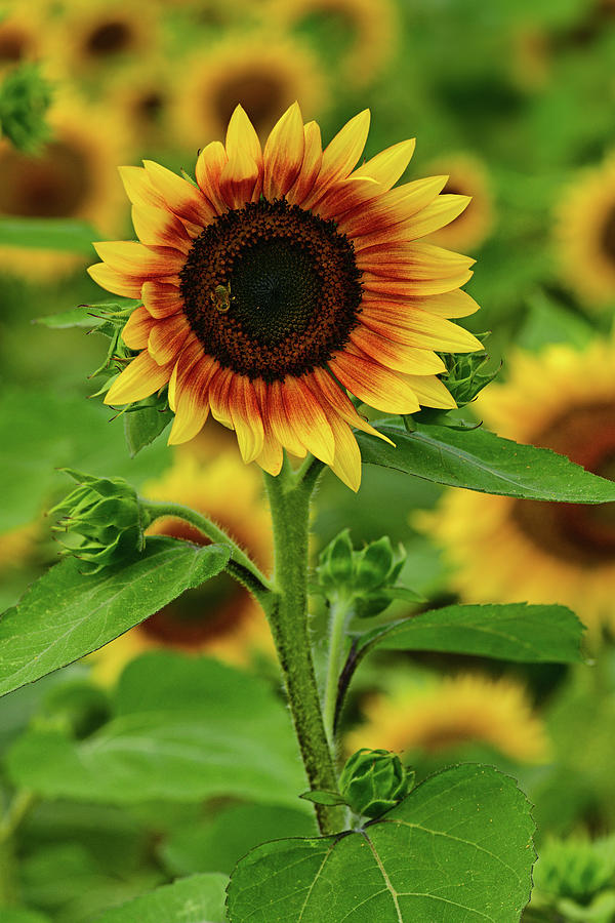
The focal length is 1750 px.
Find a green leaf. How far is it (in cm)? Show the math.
Pixel: (172, 740)
Edges: (6, 759), (291, 728)
Size in the image = sqrt((291 - 6)^2 + (759 - 728)^2) = 287 px
True size ≈ 14.7 cm
Depth = focal length * true size / size in the image = 1750 * 14.7 / 287 = 89.6 cm
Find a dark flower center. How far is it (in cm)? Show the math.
Pixel: (271, 289)
Edges: (189, 254), (353, 326)
Size in the image = sqrt((353 - 189)^2 + (326 - 254)^2) = 179 px
True size ≈ 6.5 cm
Depth = focal length * true size / size in the image = 1750 * 6.5 / 179 = 63.5 cm
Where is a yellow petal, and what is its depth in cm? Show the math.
Pixel: (393, 206)
Edges: (341, 230), (447, 178)
Size in the image = sqrt((447 - 341)^2 + (230 - 178)^2) = 118 px
True size ≈ 4.1 cm
Depth = focal length * true size / size in the image = 1750 * 4.1 / 118 = 60.8 cm
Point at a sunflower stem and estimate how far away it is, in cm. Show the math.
Pixel: (298, 634)
Edges: (286, 462), (323, 834)
Size in the image = sqrt((323 - 286)^2 + (834 - 462)^2) = 374 px
True size ≈ 13.7 cm
Depth = focal length * true size / size in the image = 1750 * 13.7 / 374 = 64.1 cm
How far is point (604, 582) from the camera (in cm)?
110.8
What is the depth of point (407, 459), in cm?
61.7
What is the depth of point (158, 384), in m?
0.596
